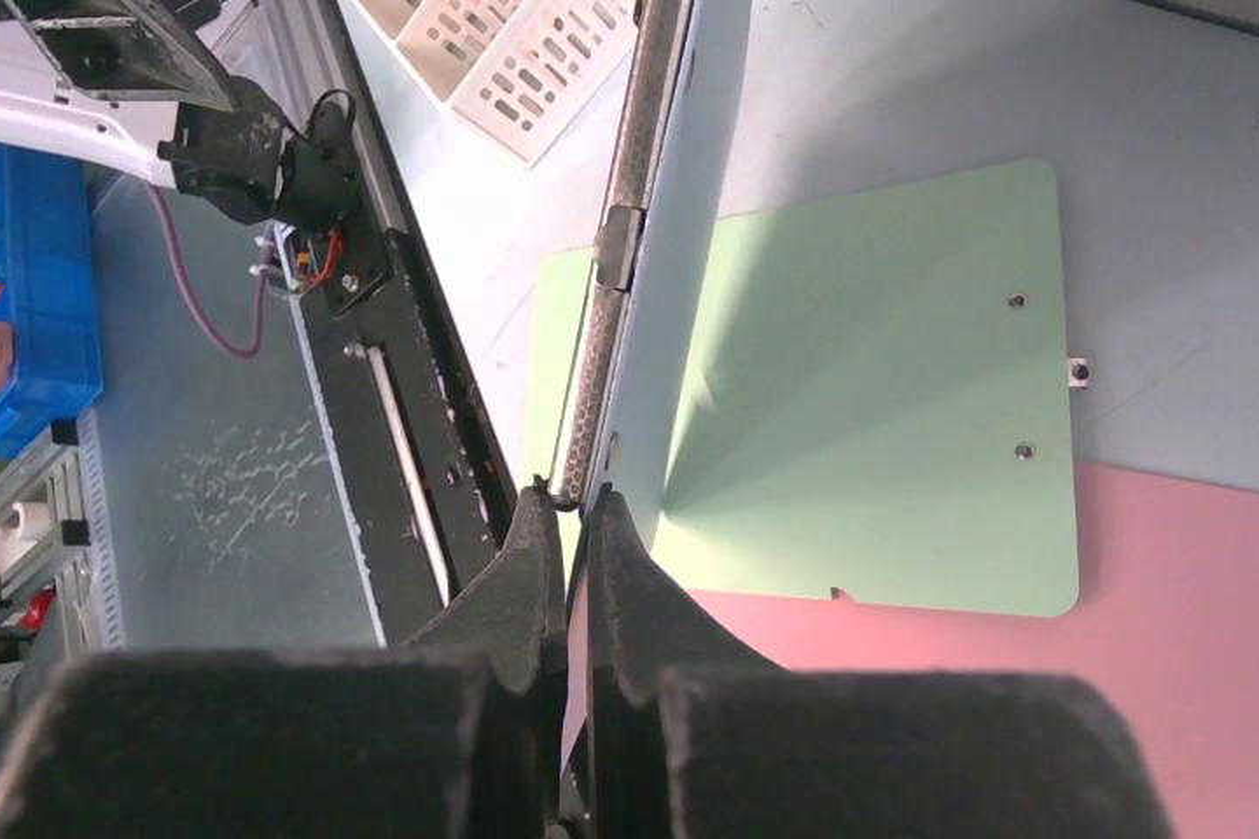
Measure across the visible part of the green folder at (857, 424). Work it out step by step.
Physical size: about 21.7 cm
Edges: (847, 195), (866, 602)
Size in pixels = sqrt((866 - 847)^2 + (602 - 195)^2) = 407 px
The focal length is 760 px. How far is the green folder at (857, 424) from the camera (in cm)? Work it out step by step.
Distance from the camera = focal length * physical size / size in pixels = 760 * 21.7 / 407 = 40.5 cm
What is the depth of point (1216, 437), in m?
0.315
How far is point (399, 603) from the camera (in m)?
0.548
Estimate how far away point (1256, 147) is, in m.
0.321
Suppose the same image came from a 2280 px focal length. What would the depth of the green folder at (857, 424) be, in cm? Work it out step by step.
Distance from the camera = focal length * physical size / size in pixels = 2280 * 21.7 / 407 = 121.6 cm
